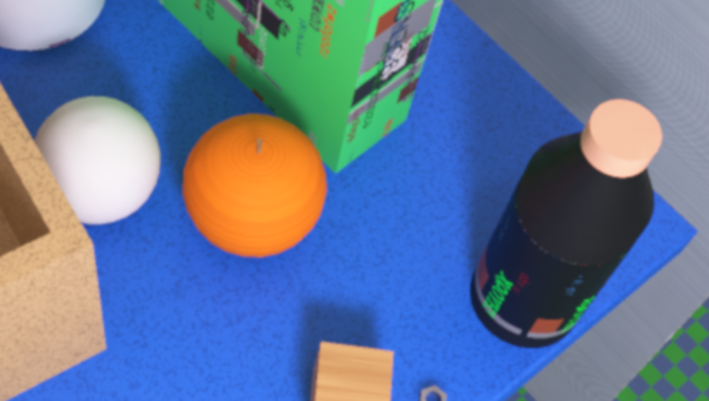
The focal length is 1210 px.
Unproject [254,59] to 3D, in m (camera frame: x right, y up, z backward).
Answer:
(-0.056, 0.079, -0.666)

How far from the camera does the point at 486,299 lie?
62.5 cm

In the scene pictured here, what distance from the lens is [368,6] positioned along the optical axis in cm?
54.6

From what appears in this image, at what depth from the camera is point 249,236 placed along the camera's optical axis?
599 mm

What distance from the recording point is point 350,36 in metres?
0.57

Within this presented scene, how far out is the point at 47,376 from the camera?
59.4 centimetres

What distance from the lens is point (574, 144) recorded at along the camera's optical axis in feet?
1.74

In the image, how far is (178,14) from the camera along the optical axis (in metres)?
0.71

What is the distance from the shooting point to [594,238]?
0.54m

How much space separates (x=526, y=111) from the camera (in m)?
0.71
